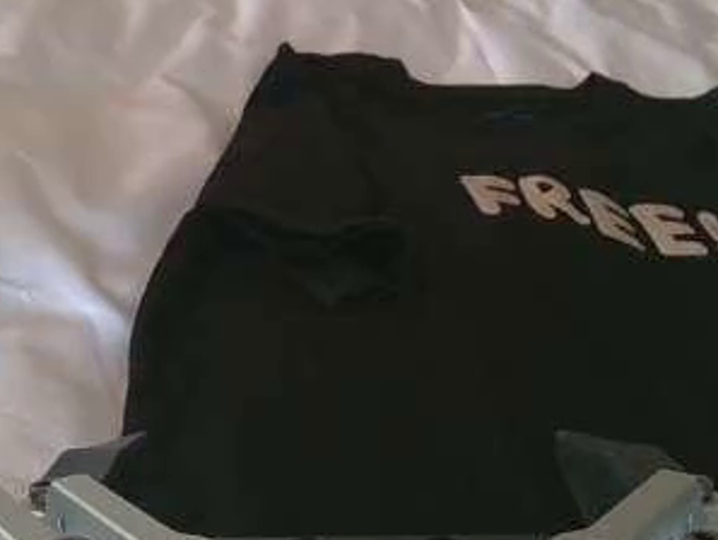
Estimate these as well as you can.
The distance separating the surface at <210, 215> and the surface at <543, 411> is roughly 7 in.
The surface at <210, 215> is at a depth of 18 in.
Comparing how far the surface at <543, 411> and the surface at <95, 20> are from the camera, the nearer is the surface at <543, 411>.
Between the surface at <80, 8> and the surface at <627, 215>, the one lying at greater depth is the surface at <80, 8>.
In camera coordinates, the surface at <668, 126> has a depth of 28 in.
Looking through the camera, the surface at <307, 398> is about 15 in away.
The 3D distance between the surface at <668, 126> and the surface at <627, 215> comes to 6 in.
